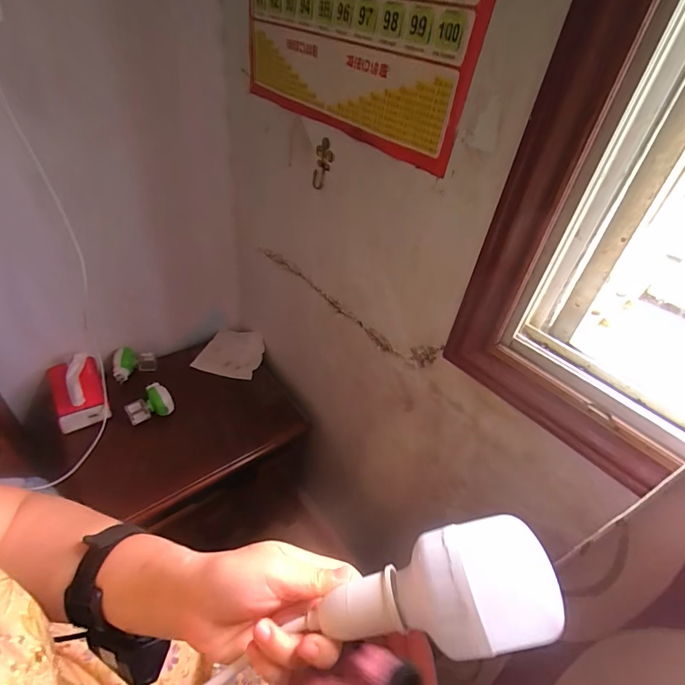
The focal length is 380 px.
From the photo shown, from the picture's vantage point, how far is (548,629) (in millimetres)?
216

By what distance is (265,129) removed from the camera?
0.74m

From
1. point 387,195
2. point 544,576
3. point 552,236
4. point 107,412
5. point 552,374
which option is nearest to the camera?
point 544,576

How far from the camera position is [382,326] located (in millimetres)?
624

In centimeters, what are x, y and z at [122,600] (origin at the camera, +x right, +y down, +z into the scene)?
(-15.5, 18.1, 27.0)

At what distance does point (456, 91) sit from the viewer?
40.3cm

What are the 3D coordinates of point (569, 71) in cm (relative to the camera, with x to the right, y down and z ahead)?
(18.3, -21.8, 31.0)

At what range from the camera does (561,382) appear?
0.42 meters

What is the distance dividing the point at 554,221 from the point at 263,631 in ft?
1.34

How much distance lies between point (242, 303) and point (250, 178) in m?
0.31

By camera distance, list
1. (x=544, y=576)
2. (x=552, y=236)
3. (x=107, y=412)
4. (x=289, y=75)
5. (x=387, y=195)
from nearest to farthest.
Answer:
1. (x=544, y=576)
2. (x=552, y=236)
3. (x=387, y=195)
4. (x=289, y=75)
5. (x=107, y=412)

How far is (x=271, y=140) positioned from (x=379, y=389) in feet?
1.70

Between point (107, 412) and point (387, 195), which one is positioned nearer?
point (387, 195)

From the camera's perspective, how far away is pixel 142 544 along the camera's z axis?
0.963ft

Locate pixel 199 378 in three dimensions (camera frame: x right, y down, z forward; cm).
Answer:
(-34.4, 8.5, 92.6)

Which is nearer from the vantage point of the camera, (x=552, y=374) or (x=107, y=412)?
(x=552, y=374)

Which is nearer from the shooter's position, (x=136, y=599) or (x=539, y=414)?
(x=136, y=599)

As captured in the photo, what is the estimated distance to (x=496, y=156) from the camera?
1.271 feet

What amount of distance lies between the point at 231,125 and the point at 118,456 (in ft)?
2.33

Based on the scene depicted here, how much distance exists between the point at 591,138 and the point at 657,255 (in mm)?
515

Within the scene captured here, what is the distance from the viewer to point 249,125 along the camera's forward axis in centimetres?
77.6

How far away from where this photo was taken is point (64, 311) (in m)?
0.78

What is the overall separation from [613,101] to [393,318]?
1.201 ft
